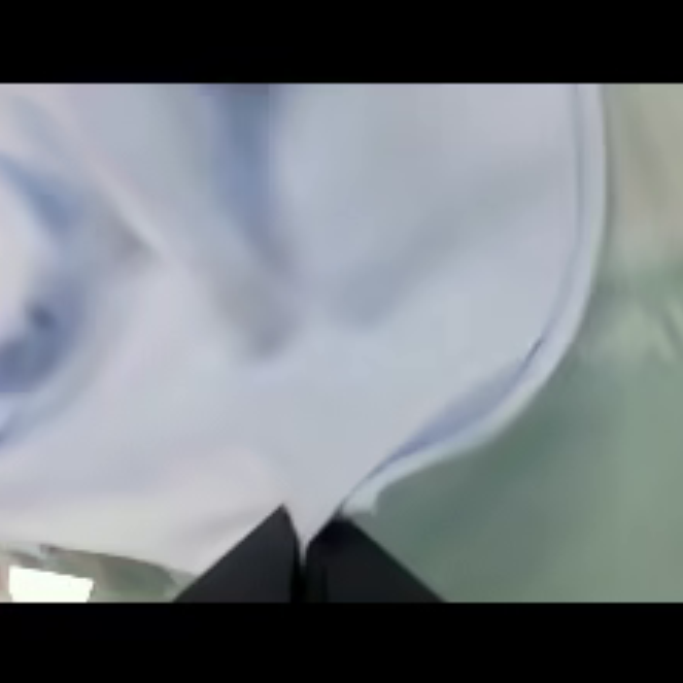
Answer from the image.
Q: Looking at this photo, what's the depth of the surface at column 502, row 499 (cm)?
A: 25
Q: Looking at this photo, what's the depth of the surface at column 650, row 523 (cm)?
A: 22
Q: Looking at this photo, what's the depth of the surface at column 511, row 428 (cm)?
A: 24
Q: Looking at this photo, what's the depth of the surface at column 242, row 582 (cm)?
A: 14
